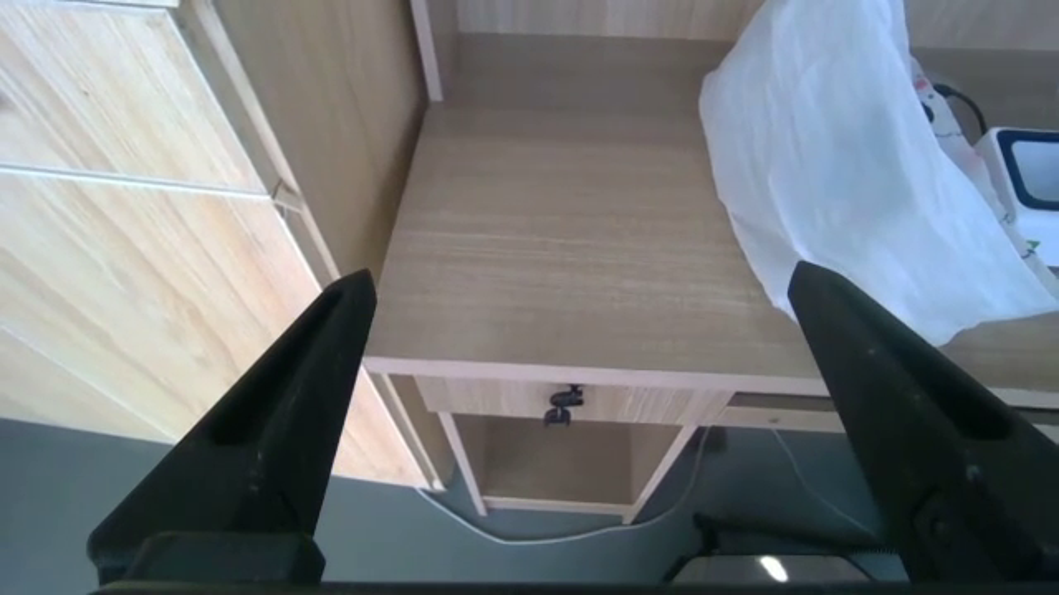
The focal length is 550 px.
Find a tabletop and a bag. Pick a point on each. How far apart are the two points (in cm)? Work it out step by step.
Tabletop: at (563, 248), depth ≈ 49.0 cm
Bag: at (843, 149), depth ≈ 38.9 cm
Difference in the image plane ≈ 20.3 cm
Depth difference = 49.0 − 38.9 = 10.1 cm
Total distance = √(difference in the image plane² + depth difference²) = √(20.3² + 10.1²) = 22.7 cm
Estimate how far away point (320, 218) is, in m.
0.43
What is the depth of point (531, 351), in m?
0.43
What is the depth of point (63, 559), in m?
1.05
